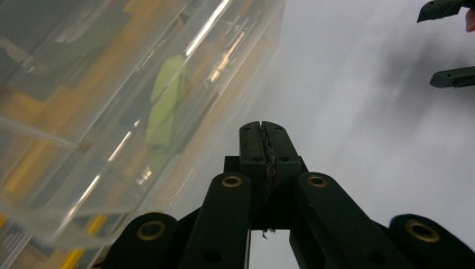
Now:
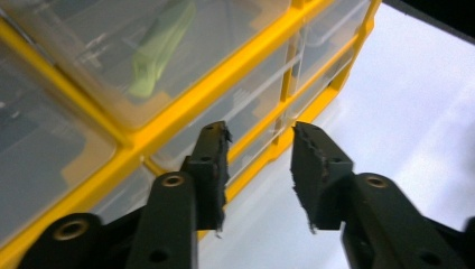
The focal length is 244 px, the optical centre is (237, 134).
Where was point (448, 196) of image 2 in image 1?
[367, 112]
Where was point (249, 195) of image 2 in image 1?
[203, 153]
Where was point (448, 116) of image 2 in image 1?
[363, 41]
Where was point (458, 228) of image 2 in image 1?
[376, 135]
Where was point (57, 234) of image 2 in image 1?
on the gripper
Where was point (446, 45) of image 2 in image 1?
out of view
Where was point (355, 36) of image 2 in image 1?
out of view
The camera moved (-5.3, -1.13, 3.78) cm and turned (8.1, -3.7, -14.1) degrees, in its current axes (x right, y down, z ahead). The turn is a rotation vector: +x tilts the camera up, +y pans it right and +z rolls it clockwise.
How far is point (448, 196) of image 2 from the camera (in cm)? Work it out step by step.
Match in image 1: (367, 112)
Lens distortion: small
Without the rotation = (367, 112) rotated by (-8.1, 3.7, 14.1) degrees = (386, 182)
Parallax in x = 386 - 448 = -62 px
Pixels from centre = 386 - 237 = 149 px
Depth = (focal length * move right - pixels from centre * move ahead) / parallax = (244 * (-5.3) - 149 * 3.78) / (-62) = (-1293.2 - 563.22) / (-62) = -1856.42 / (-62) = 29.9 cm
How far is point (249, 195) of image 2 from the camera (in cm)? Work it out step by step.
Match in image 1: (203, 153)
Lens distortion: small
Without the rotation = (203, 153) rotated by (-8.1, 3.7, 14.1) degrees = (210, 181)
Parallax in x = 210 - 249 = -39 px
Pixels from centre = 210 - 237 = -27 px
Depth = (focal length * move right - pixels from centre * move ahead) / parallax = (244 * (-5.3) - (-27) * 3.78) / (-39) = (-1293.2 - (-102.06)) / (-39) = -1191.14 / (-39) = 30.5 cm
